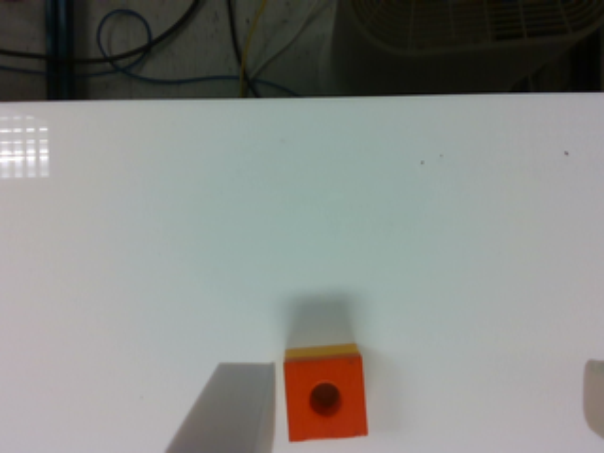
**What's the depth to pixel (x=274, y=316), in m? Tell me briefly.**
Looks like 0.321 metres.

**So how far away from us is pixel (x=308, y=34) in this picture, in m? Tell me briefly.**
Roughly 1.194 metres.

**Is pixel (x=325, y=185) further away from the camera than pixel (x=104, y=51)?**
Nope.

**Estimate how far from the lens pixel (x=325, y=208) is. [m] Answer in a sentence.**
It's about 0.322 metres away.

